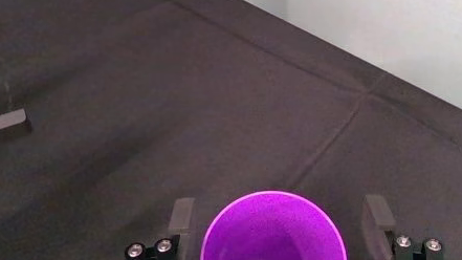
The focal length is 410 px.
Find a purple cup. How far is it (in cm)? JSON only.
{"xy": [271, 244], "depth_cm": 22.3}
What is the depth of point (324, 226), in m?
0.196
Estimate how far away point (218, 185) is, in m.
0.312
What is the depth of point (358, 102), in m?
0.371
